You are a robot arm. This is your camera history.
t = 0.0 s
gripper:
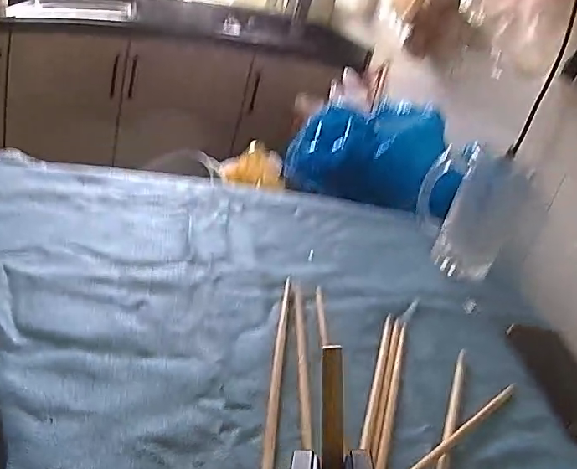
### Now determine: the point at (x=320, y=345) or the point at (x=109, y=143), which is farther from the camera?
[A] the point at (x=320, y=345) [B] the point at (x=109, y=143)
[B]

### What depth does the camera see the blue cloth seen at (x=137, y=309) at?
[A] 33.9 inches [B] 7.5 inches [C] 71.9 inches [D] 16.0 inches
[D]

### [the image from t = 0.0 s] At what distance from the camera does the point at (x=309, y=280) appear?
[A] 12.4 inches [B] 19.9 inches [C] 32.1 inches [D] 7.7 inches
[B]

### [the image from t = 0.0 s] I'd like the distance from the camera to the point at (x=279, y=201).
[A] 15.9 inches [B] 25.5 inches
[B]

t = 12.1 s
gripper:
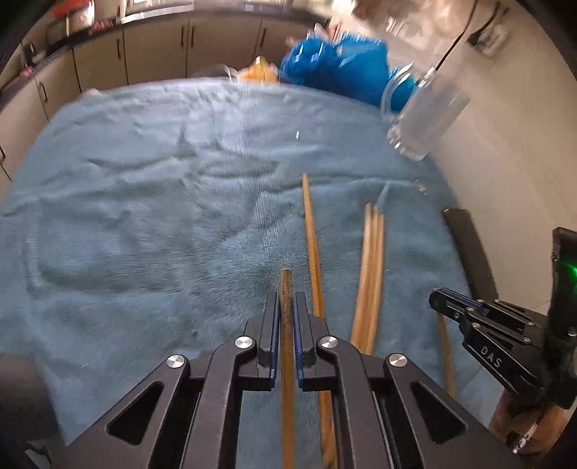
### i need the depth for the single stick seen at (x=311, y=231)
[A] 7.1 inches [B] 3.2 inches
[A]

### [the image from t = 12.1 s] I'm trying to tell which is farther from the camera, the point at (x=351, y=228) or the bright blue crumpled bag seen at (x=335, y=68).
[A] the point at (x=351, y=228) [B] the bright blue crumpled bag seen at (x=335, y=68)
[B]

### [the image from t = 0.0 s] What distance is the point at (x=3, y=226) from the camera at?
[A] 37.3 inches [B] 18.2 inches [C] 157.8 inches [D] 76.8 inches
[B]

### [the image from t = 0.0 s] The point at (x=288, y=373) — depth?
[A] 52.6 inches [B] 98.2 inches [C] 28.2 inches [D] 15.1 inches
[D]

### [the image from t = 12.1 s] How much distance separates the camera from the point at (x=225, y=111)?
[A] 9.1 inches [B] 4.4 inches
[A]

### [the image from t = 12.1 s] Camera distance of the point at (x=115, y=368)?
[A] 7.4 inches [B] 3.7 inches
[B]

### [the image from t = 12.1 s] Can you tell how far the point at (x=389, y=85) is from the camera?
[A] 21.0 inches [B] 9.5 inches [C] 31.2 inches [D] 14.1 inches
[B]

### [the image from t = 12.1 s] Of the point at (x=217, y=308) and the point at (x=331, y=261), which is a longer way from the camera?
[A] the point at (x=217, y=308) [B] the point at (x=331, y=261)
[B]

